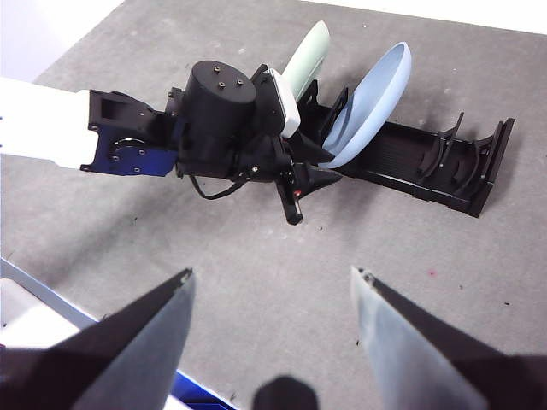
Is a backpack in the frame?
no
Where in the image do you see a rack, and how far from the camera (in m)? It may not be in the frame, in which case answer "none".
<426, 163>, 0.57 m
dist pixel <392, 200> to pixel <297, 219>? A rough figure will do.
~0.23 m
